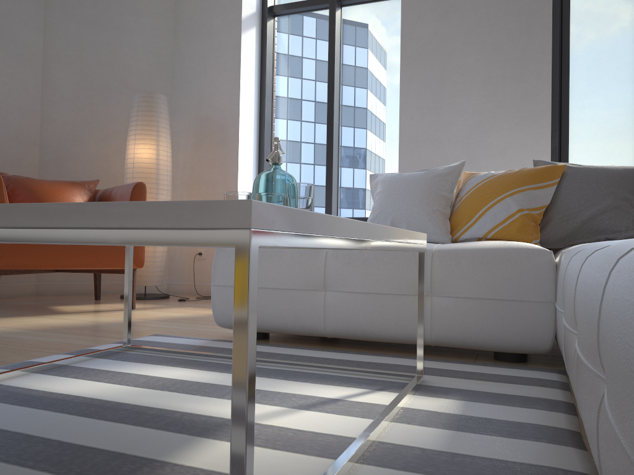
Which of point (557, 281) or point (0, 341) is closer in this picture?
point (557, 281)

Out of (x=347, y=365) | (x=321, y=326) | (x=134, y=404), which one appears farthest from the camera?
(x=321, y=326)

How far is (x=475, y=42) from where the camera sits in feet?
12.3

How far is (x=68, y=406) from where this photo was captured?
1287mm

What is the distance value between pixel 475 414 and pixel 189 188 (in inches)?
144

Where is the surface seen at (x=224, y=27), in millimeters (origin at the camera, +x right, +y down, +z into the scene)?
(-755, -1714, 4476)

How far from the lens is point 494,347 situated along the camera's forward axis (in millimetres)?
1922

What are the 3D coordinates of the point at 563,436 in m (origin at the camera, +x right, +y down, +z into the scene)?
(0.51, 0.41, 1.14)

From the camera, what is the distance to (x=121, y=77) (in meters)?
4.48

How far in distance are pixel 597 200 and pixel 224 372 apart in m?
1.77

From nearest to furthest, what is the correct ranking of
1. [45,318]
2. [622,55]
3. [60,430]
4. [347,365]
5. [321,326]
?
1. [60,430]
2. [347,365]
3. [321,326]
4. [45,318]
5. [622,55]

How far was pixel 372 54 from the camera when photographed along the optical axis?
450 centimetres

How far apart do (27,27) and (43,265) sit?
213 centimetres

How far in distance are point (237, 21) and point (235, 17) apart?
0.12ft

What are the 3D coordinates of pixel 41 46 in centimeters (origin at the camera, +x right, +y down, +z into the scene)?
(-213, -147, 424)

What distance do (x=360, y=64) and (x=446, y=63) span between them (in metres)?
0.93

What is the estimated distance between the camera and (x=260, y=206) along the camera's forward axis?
0.63 meters

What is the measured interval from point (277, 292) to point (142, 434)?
113 centimetres

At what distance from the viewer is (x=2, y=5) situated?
3.93 metres

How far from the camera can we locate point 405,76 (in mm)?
3915

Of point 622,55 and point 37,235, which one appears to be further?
point 622,55

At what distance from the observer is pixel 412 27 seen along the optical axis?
3.91m
